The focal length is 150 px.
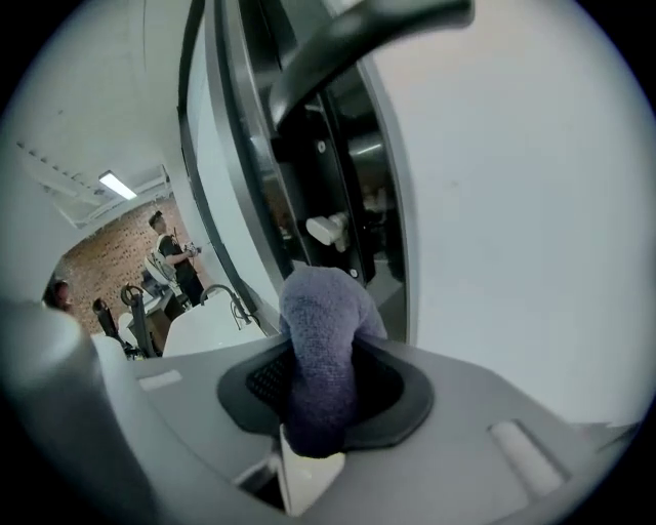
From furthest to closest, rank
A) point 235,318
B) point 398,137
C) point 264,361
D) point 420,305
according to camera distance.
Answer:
point 235,318
point 420,305
point 398,137
point 264,361

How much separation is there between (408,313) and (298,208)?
150 millimetres

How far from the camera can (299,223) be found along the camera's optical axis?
135 millimetres

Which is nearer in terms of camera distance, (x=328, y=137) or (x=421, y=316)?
(x=328, y=137)

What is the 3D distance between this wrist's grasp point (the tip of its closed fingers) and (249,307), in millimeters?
1945

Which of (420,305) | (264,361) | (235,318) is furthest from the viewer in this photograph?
(235,318)

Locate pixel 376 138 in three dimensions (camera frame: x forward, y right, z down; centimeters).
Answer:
(8.6, 3.2, -7.9)

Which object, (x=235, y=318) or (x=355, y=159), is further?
(x=235, y=318)

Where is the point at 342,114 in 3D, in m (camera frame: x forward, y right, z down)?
(0.087, 0.011, -0.102)

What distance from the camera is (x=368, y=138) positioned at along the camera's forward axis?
0.290 feet

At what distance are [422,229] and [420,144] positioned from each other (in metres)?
0.061

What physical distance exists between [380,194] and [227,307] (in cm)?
164.6

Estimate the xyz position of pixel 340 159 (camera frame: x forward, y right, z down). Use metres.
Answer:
(0.103, 0.010, -0.073)

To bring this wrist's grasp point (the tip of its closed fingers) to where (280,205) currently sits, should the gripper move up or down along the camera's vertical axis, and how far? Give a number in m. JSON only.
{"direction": "up", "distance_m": 0.102}

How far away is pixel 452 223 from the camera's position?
90 millimetres

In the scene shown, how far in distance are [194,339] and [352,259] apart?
1.817 metres

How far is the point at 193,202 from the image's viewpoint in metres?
1.795

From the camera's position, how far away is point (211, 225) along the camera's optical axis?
137.5 centimetres

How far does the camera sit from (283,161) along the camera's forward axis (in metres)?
0.116

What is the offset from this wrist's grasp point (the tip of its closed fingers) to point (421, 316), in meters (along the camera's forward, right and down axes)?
(0.034, 0.104, 0.008)

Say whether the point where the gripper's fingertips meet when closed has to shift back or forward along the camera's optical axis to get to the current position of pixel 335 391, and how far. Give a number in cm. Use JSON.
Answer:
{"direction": "back", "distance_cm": 4.0}

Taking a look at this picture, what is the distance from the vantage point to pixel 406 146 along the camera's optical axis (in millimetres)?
86

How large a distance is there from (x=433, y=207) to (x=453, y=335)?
0.128 m

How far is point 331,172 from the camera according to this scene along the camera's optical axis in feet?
0.365

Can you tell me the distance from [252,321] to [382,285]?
971 mm

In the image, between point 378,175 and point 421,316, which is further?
point 421,316

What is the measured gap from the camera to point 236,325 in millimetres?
1290
